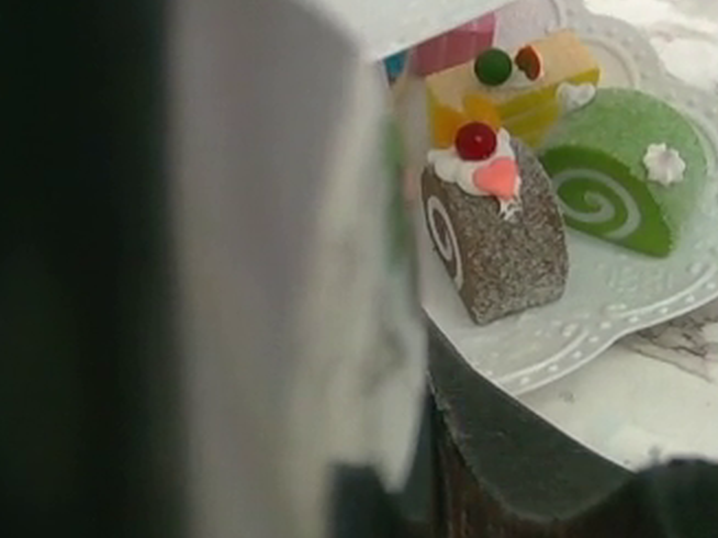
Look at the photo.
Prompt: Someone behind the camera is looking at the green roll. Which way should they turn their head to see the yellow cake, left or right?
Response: left

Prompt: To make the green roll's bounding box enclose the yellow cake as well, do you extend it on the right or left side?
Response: left

